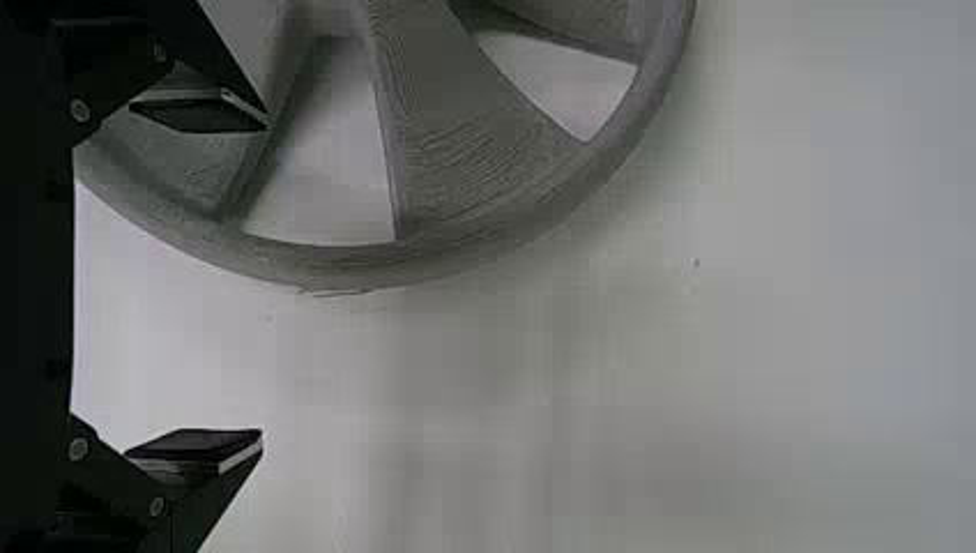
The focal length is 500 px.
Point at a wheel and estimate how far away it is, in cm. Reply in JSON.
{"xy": [493, 171], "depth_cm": 21.7}
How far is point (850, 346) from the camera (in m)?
0.234
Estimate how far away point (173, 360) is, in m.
0.227
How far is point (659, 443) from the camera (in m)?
0.228
